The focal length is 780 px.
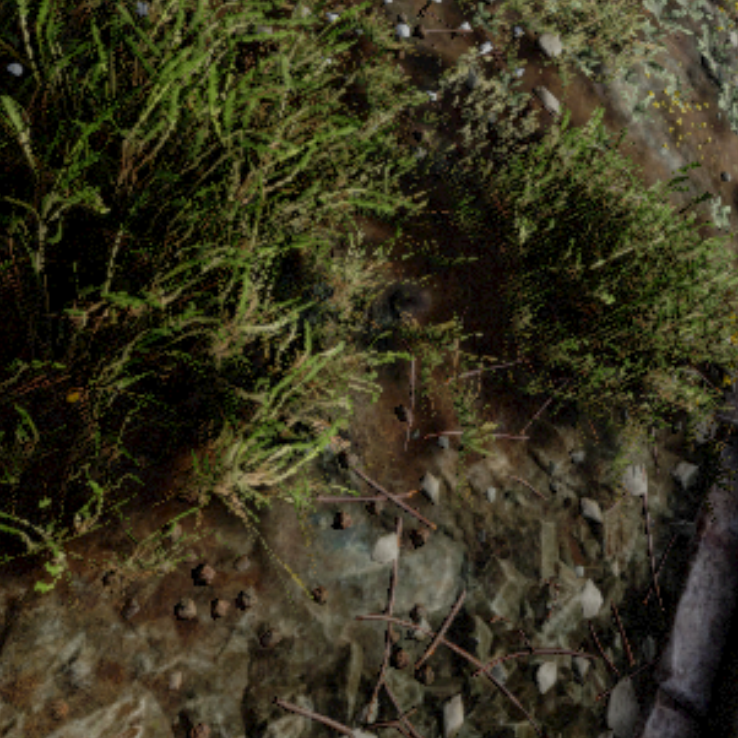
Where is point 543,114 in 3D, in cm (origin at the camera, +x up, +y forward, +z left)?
(120, 349, -82)

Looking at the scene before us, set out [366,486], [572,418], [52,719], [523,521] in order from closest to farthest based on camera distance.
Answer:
1. [52,719]
2. [366,486]
3. [523,521]
4. [572,418]

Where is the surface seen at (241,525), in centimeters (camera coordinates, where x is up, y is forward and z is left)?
(-40, 242, 32)

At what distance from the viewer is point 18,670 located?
2.14m

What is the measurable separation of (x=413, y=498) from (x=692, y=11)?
366cm

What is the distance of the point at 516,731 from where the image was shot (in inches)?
103

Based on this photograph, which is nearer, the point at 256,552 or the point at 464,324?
the point at 256,552

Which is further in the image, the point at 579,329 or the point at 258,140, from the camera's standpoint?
the point at 579,329

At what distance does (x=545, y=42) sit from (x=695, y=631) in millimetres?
2603

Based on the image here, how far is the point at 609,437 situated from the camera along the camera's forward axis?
310 centimetres

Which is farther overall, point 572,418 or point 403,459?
point 572,418

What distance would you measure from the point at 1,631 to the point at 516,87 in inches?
107

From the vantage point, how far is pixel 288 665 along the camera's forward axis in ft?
7.81

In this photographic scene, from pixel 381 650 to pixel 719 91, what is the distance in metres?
3.68

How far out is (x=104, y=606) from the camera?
224 cm

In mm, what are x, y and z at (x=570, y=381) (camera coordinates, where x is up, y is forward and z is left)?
(-42, 3091, -807)

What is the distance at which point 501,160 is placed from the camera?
10.4 feet

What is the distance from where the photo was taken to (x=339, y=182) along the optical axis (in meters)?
2.68

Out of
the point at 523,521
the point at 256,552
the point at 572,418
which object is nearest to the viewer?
the point at 256,552

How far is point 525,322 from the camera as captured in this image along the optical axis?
2.89 meters

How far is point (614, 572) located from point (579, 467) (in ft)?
1.24

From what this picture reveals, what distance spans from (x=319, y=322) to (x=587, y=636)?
1393mm

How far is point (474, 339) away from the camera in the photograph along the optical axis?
295cm
